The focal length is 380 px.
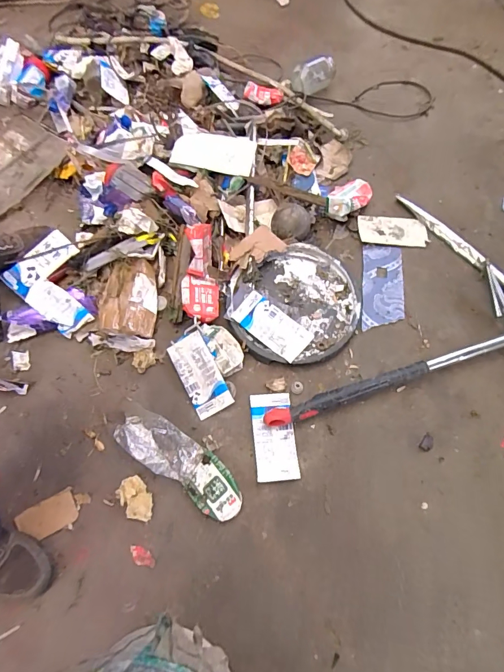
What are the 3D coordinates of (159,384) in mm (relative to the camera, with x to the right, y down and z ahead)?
(-198, 104, 817)

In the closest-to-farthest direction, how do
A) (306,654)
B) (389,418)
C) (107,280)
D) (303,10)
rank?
(306,654) → (389,418) → (107,280) → (303,10)

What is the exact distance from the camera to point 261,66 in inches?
46.18

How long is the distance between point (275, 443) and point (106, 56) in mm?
1196

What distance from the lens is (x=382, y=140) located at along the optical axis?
1.04 meters

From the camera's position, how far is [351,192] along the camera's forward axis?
946mm

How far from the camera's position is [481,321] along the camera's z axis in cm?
84.0

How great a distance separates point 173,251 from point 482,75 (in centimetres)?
106.4

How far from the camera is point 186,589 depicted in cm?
67.0

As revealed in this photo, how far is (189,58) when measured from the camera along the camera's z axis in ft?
3.57

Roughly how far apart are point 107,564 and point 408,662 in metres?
0.54

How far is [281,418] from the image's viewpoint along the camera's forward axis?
0.75 m

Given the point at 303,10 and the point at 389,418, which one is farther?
the point at 303,10

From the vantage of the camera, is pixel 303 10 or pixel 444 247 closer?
pixel 444 247

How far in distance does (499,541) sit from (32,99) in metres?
1.56

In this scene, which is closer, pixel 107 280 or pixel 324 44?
pixel 107 280

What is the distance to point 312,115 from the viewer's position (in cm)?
107.8

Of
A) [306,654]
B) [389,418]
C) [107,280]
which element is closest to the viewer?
[306,654]

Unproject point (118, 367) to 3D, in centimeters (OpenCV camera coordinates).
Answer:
(-28.9, 6.9, 83.0)

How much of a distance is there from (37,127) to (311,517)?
121.9 centimetres

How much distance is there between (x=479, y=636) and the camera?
642 millimetres

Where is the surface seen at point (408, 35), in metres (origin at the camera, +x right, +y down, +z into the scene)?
(0.491, -0.945, 1.204)

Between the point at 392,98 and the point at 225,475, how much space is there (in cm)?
112.6
